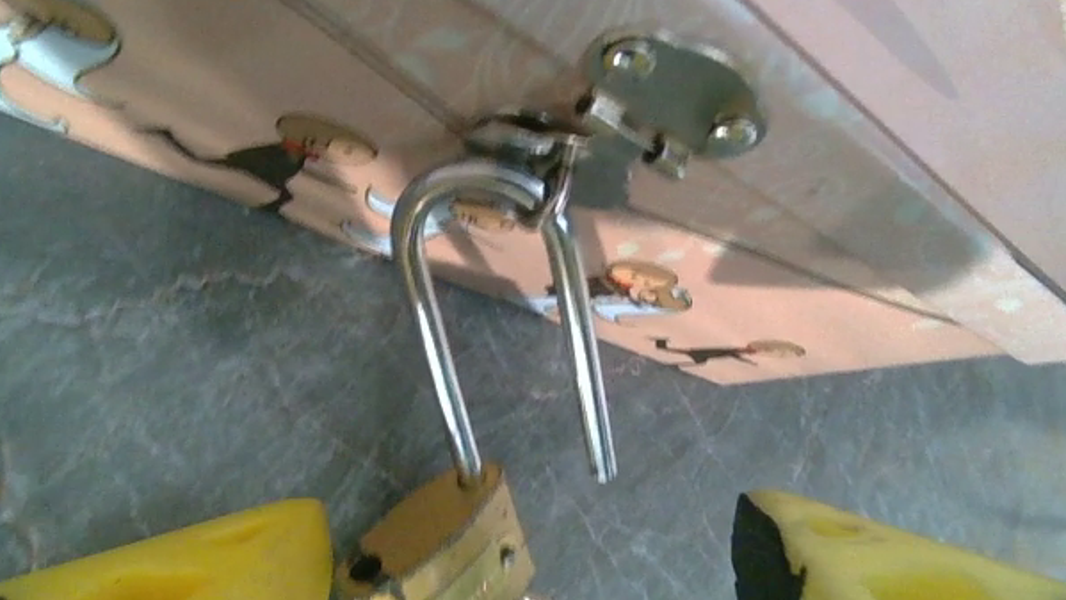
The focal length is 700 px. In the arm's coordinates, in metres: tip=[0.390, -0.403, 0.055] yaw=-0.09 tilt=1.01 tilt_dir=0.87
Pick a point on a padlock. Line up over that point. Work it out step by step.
Padlock: pixel (442, 575)
Spot straight below the gripper: (452, 526)
Error right in the picture ≈ -0.001 m
Error up in the picture ≈ -0.007 m
Picture right, in the arm's axes = (cos(yaw), sin(yaw)) = (cos(-0.09), sin(-0.09)) = (0.996, -0.090)
Picture up, in the arm's axes = (-sin(yaw), cos(yaw)) = (0.090, 0.996)
Move = error right × picture right + error up × picture up = -0.001 × (0.996, -0.090) + (-0.007) × (0.090, 0.996) = (-0.002, -0.007) m
Goal = tip + move = (0.390, -0.403) + (-0.002, -0.007) = (0.388, -0.410) m
Distance to move = √((-0.002)² + (-0.007)²) = 0.007 m
Lined up before moving (within 0.02 m)? 0.007 < 0.02, so yes
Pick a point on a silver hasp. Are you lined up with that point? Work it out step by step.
Silver hasp: pixel (671, 100)
Spot straight below the gripper: (452, 526)
Error right in the picture ≈ -0.013 m, after correcting for the viewing angle (in raw pixels, the point is right of the landing spot)
Error up in the picture ≈ 0.043 m
Picture right, in the arm's axes = (cos(yaw), sin(yaw)) = (cos(-0.09), sin(-0.09)) = (0.996, -0.090)
Picture up, in the arm's axes = (-sin(yaw), cos(yaw)) = (0.090, 0.996)
Move = error right × picture right + error up × picture up = -0.013 × (0.996, -0.090) + 0.043 × (0.090, 0.996) = (-0.009, 0.044) m
Goal = tip + move = (0.390, -0.403) + (-0.009, 0.044) = (0.381, -0.359) m
Distance to move = √((-0.009)² + 0.044²) = 0.045 m
Lined up (within 0.02 m)? 0.045 ≥ 0.02, so no
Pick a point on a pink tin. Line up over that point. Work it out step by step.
Pink tin: pixel (282, 2)
Spot straight below the gripper: (452, 526)
Error right in the picture ≈ -0.047 m
Error up in the picture ≈ 0.049 m
Picture right, in the arm's axes = (cos(yaw), sin(yaw)) = (cos(-0.09), sin(-0.09)) = (0.996, -0.090)
Picture up, in the arm's axes = (-sin(yaw), cos(yaw)) = (0.090, 0.996)
Move = error right × picture right + error up × picture up = -0.047 × (0.996, -0.090) + 0.049 × (0.090, 0.996) = (-0.042, 0.053) m
Goal = tip + move = (0.390, -0.403) + (-0.042, 0.053) = (0.348, -0.350) m
Distance to move = √((-0.042)² + 0.053²) = 0.068 m
Lined up before moving (within 0.02 m)? 0.068 ≥ 0.02, so no
